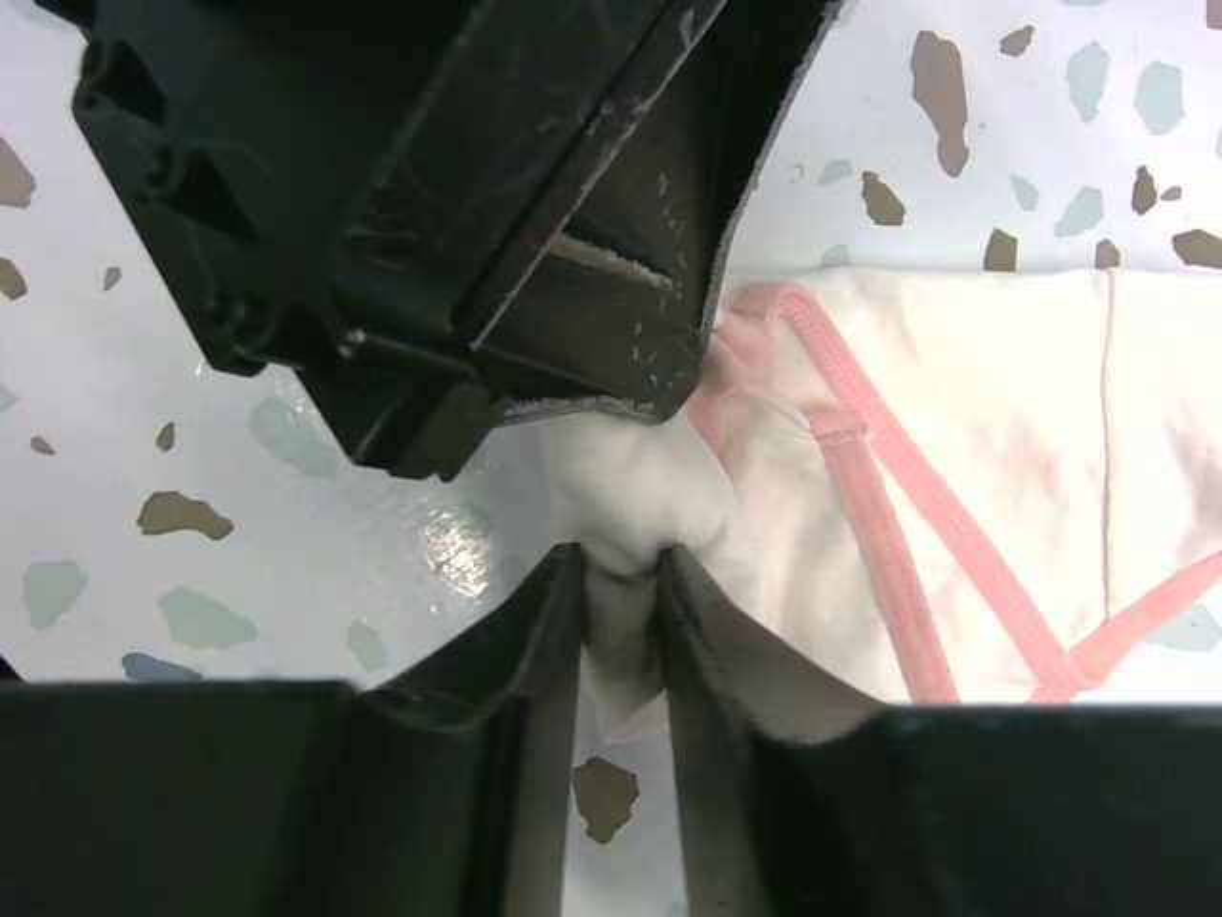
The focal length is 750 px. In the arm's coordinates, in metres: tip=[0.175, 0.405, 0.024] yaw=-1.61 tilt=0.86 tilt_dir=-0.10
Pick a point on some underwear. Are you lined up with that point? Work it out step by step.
Underwear: at (948, 478)
Where the gripper would land, going straight down: (619, 560)
Error right in the picture ≈ 0.072 m
Error up in the picture ≈ 0.015 m
Picture right, in the arm's axes = (cos(yaw), sin(yaw)) = (cos(-1.61), sin(-1.61)) = (-0.039, -0.999)
Picture up, in the arm's axes = (-sin(yaw), cos(yaw)) = (0.999, -0.039)
Move = error right × picture right + error up × picture up = 0.072 × (-0.039, -0.999) + 0.015 × (0.999, -0.039) = (0.012, -0.073) m
Goal = tip + move = (0.175, 0.405) + (0.012, -0.073) = (0.187, 0.332) m
Distance to move = √(0.012² + (-0.073)²) = 0.074 m
Lined up (within 0.02 m)? 0.074 ≥ 0.02, so no
